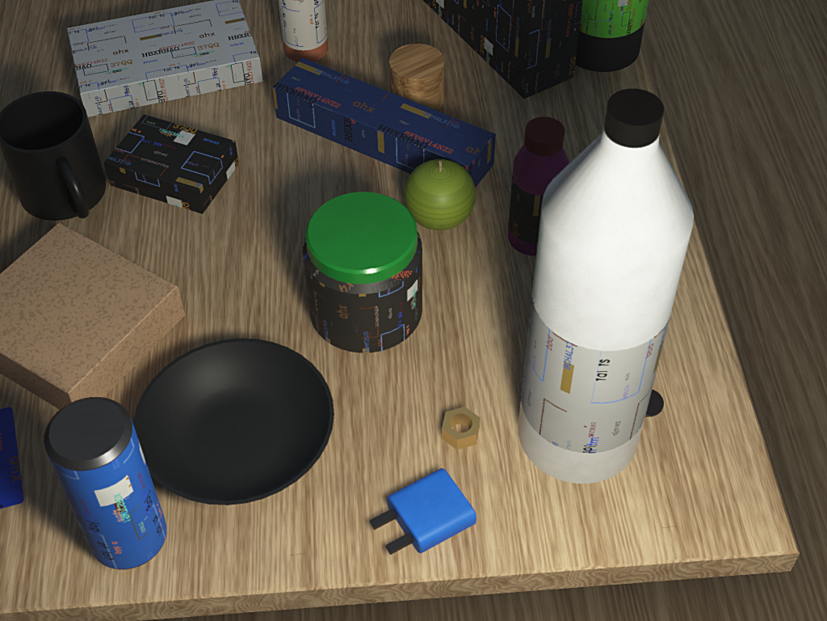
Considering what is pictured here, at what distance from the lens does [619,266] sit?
0.671m

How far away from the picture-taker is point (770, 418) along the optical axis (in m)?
1.714

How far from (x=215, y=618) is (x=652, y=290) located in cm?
100.4

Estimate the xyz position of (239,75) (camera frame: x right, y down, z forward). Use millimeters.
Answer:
(-162, -218, 1116)

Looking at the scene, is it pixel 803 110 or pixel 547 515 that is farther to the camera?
pixel 803 110

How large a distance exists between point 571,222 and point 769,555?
0.984 ft

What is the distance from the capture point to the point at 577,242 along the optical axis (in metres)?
0.675

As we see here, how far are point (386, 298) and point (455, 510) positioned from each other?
0.535 ft

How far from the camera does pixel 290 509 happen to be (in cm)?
84.0

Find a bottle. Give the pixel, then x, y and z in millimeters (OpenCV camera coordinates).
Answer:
(534, 180), at (93, -100, 925)

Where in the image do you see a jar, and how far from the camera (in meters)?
(363,272), 0.853 meters

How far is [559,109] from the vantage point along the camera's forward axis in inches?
43.41

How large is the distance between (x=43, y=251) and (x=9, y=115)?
13.4 cm

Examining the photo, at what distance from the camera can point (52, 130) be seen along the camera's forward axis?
1.034m

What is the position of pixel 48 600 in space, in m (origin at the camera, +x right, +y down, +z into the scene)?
(-0.243, 0.193, 0.798)

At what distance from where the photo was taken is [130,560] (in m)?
0.799

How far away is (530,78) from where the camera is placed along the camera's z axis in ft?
3.596

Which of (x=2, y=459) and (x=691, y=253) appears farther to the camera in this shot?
(x=691, y=253)

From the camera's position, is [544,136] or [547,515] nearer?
[547,515]
